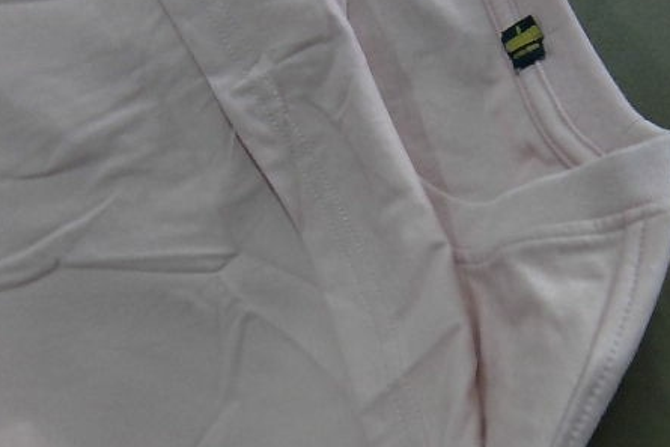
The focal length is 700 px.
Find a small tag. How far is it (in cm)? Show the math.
Pixel: (521, 42)
Edge pixels: (515, 23), (534, 62)
Apparent span = √((534 − 515)² + (62 − 23)²) = 43 px
Actual span ≈ 1.5 cm
Depth = focal length × actual span / apparent span = 700 × 1.5 / 43 = 24.4 cm
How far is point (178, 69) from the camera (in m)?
0.26
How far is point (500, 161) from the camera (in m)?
0.23
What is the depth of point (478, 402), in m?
0.22
